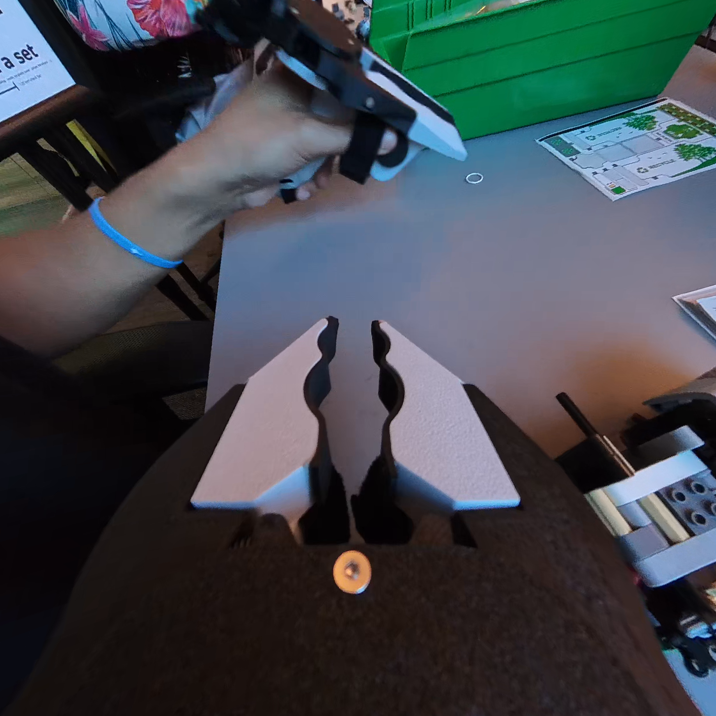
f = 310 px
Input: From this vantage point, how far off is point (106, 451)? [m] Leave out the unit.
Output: 0.233
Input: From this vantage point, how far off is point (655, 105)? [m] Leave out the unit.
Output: 0.323
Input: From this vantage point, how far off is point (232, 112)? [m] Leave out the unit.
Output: 0.214
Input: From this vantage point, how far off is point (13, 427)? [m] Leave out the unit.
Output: 0.186
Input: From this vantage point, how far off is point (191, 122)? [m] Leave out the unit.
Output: 0.751
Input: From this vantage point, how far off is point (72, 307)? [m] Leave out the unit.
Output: 0.265
